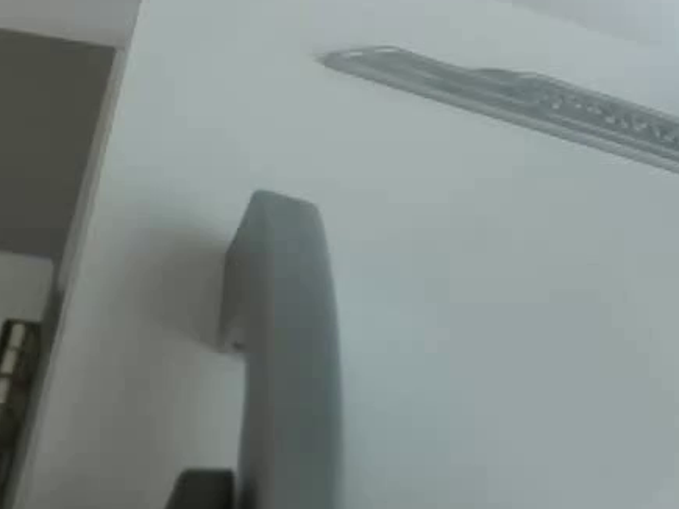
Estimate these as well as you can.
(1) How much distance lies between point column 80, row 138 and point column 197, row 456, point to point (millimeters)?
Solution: 201 mm
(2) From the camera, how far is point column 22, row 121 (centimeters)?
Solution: 35.3 cm
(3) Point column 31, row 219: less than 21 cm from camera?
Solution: no
